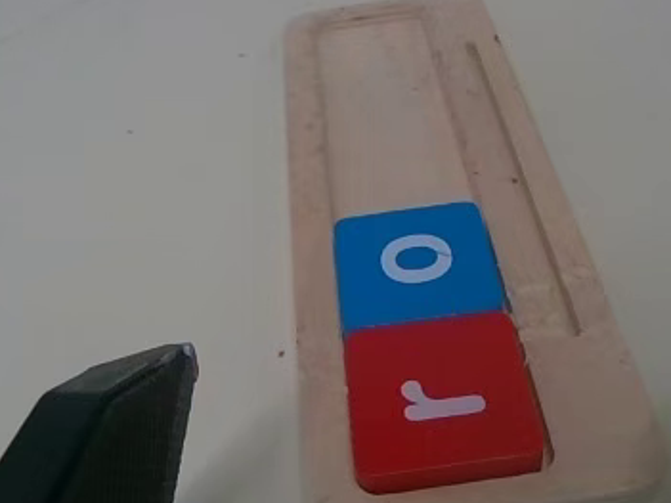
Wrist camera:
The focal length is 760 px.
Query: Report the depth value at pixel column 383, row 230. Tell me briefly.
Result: From the lens, pixel column 383, row 230 is about 15.5cm away.
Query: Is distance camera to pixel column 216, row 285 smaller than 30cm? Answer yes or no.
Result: Yes.
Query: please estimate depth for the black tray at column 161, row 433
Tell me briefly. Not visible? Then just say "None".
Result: None
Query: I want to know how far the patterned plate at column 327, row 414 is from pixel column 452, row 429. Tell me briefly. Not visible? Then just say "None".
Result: None
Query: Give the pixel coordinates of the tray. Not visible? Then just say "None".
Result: column 427, row 104
